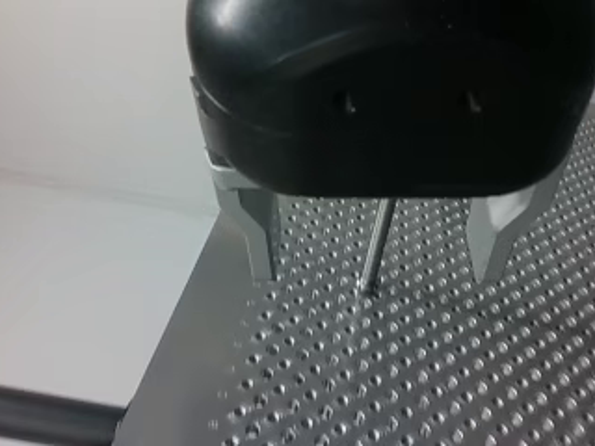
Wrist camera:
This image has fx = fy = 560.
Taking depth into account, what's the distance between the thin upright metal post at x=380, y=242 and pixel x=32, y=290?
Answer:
1.131 m
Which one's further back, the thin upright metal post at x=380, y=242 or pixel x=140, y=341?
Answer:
Pixel x=140, y=341
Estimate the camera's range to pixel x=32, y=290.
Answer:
1.316 m
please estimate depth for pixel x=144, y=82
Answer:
1.392 m
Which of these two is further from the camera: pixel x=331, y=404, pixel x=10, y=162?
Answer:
Pixel x=10, y=162
